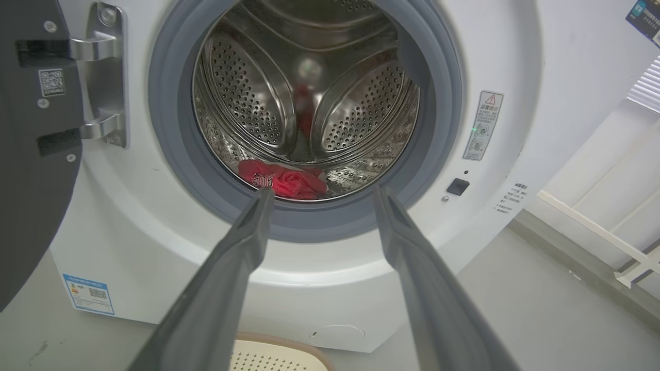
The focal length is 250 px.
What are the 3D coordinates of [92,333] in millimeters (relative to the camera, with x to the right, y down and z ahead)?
(-425, 277, 434)

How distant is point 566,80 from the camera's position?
0.243 m

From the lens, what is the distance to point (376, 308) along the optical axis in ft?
1.510

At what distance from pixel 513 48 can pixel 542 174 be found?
0.537 ft

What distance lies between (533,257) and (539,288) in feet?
0.805

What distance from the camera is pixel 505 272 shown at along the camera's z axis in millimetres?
1056

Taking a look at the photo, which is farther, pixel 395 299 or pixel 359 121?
pixel 359 121

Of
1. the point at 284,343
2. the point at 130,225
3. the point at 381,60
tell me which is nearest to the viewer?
the point at 130,225

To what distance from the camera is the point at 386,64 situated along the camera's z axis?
622 mm

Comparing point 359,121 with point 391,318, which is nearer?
point 391,318

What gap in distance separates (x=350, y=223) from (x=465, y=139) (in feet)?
0.608

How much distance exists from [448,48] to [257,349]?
1.639 ft

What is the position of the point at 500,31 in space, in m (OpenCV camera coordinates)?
(0.163, -0.141, 0.232)

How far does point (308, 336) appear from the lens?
1.678 ft

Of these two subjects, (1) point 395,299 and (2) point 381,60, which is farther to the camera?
(2) point 381,60

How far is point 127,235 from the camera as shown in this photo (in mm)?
336

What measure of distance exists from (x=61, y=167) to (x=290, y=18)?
1.603 feet

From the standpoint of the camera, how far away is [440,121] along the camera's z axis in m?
0.284

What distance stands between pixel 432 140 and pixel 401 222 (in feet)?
0.796

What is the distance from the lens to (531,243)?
135.2 centimetres

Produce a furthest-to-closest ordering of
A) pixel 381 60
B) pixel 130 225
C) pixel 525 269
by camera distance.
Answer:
1. pixel 525 269
2. pixel 381 60
3. pixel 130 225

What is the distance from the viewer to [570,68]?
238 mm

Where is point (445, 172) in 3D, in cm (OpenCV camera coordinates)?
(15.1, -1.0, 32.5)
